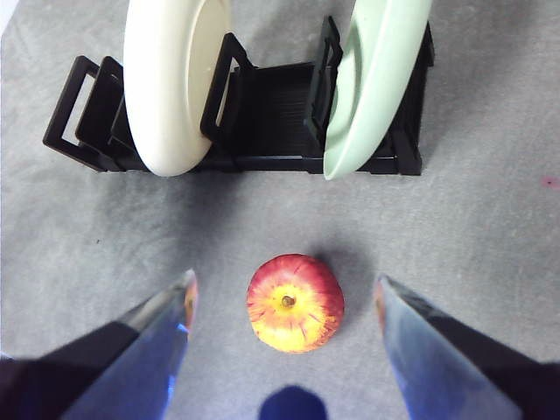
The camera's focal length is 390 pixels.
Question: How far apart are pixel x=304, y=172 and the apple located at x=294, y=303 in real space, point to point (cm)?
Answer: 14.3 cm.

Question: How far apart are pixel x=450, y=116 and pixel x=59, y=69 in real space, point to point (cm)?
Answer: 60.3 cm.

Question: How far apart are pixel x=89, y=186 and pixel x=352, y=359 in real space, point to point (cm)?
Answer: 38.9 cm.

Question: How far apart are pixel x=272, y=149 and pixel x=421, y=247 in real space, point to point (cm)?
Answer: 17.2 cm.

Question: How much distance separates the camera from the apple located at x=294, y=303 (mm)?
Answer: 275 mm.

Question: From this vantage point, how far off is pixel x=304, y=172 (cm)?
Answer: 37.6 cm.

